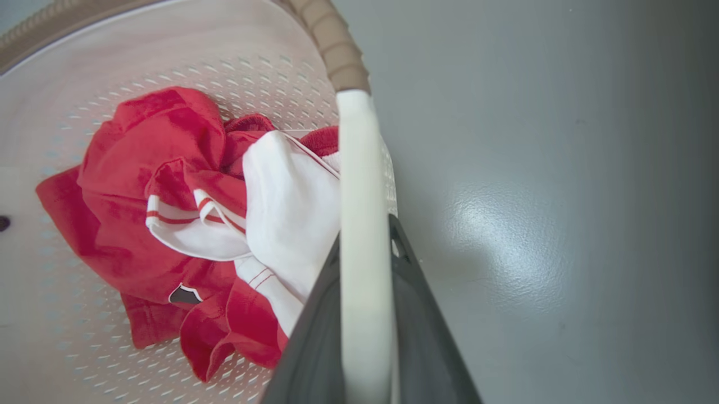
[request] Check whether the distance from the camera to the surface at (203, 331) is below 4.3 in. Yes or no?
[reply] no
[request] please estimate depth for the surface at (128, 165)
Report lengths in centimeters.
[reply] It's 16.6 cm away.
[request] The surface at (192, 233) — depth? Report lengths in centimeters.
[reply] About 15.4 cm.
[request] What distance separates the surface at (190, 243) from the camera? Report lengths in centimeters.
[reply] 15.3 cm or so.
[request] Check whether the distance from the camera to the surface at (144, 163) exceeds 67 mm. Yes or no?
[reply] yes
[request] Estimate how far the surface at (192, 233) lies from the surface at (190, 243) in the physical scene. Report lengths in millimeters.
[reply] 6 mm or so.
